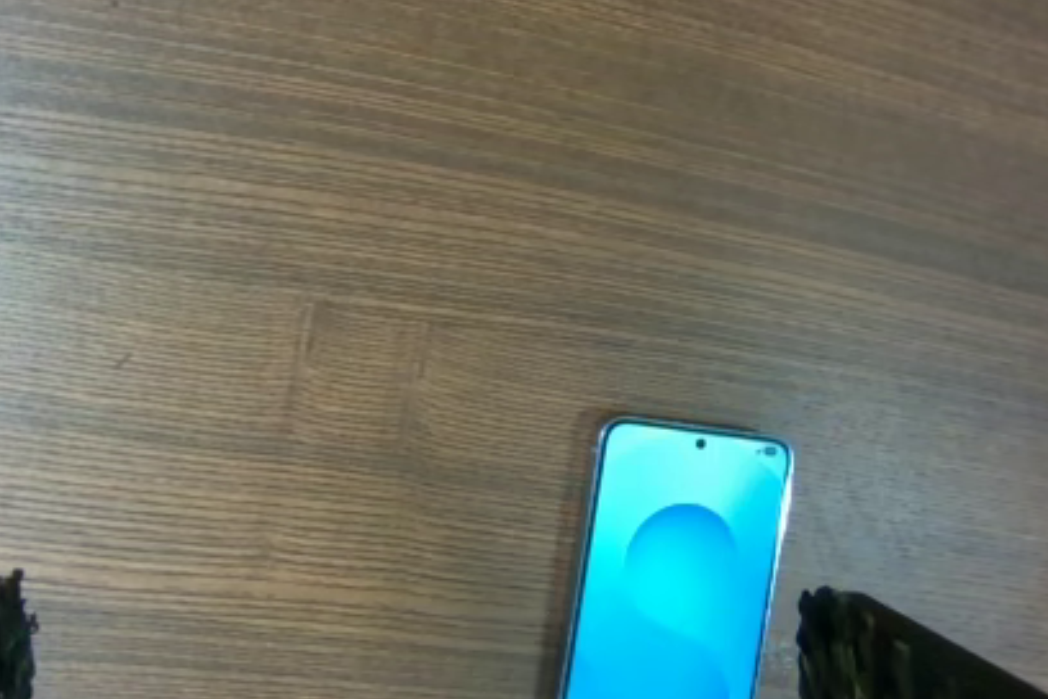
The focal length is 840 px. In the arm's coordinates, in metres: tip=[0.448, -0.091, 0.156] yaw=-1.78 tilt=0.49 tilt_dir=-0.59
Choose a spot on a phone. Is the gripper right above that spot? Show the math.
Phone: pixel (692, 484)
Spot straight below the gripper: (324, 440)
Offset right in the image ≈ 0.122 m
Offset up in the image ≈ -0.016 m
Image right, in the arm's axes = (cos(yaw), sin(yaw)) = (cos(-1.78), sin(-1.78)) = (-0.208, -0.978)
Image up, in the arm's axes = (-sin(yaw), cos(yaw)) = (0.978, -0.208)
Move = offset right × image right + offset up × image up = 0.122 × (-0.208, -0.978) + (-0.016) × (0.978, -0.208) = (-0.041, -0.116) m
Goal = tip + move = (0.448, -0.091) + (-0.041, -0.116) = (0.407, -0.207) m
Distance to move = √((-0.041)² + (-0.116)²) = 0.123 m
Lined up (within 0.02 m)? 0.123 ≥ 0.02, so no
